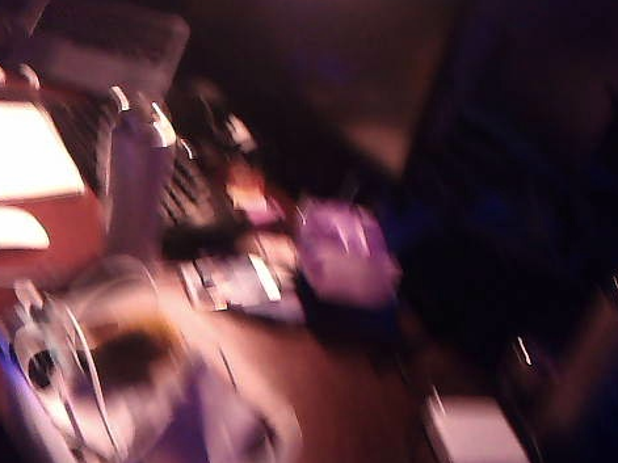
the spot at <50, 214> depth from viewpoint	31.2 inches
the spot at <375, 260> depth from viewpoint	27.0 inches
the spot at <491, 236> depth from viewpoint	38.4 inches
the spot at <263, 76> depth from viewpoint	40.7 inches
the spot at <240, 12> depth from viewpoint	42.5 inches
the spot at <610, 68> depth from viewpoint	43.5 inches
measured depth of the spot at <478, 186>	44.7 inches
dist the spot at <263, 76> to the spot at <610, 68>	25.2 inches
